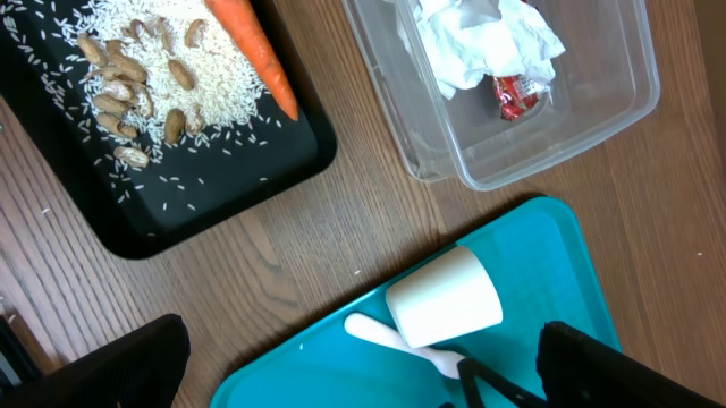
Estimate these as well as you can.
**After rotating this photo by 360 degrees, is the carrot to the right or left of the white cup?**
Left.

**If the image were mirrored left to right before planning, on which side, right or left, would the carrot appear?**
Right.

